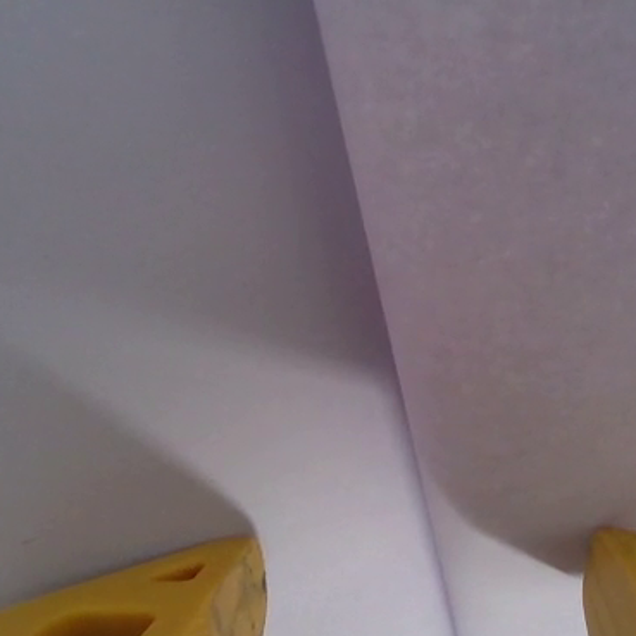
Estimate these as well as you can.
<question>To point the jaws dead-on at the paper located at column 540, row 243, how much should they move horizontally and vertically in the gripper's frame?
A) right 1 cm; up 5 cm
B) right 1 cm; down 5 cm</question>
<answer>A)</answer>
